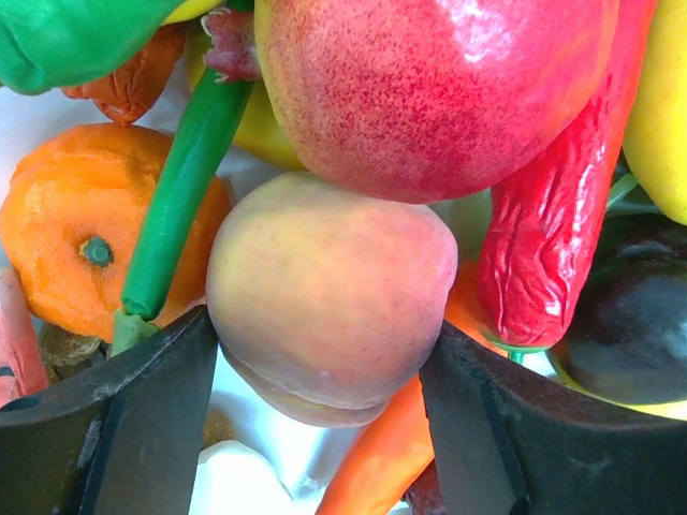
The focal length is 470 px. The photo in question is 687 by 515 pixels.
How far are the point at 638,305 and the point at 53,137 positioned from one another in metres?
0.179

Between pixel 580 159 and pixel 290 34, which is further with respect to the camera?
pixel 580 159

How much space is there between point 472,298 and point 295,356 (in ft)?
0.223

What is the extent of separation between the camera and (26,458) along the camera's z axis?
5.3cm

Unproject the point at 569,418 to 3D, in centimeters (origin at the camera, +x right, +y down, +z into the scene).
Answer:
(3.2, 2.3, 6.6)

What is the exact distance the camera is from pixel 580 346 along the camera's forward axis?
0.484 feet

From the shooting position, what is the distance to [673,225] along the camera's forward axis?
0.147 metres

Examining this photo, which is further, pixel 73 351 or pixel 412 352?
pixel 73 351

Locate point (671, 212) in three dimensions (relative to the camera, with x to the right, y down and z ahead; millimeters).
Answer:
(90, -12, 131)

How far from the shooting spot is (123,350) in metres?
0.105

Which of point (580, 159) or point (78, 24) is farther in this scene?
point (580, 159)

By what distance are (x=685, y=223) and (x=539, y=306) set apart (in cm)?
4.8

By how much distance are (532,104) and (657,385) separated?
0.110 metres

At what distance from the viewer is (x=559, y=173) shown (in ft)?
0.384

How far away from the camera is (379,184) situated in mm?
93

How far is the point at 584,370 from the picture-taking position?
0.150 metres

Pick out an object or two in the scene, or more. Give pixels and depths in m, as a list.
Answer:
- peach (327, 295): 0.108 m

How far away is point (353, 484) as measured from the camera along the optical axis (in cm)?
17.3
